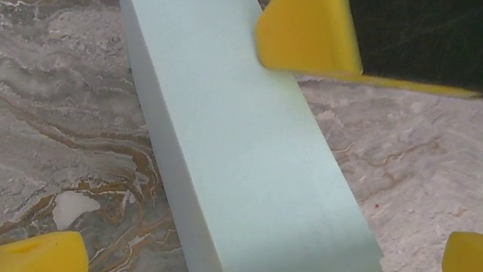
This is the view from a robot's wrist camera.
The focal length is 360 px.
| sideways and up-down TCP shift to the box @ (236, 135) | left: 0.008 meters, then up: 0.022 meters |
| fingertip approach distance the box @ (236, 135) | 0.024 meters |
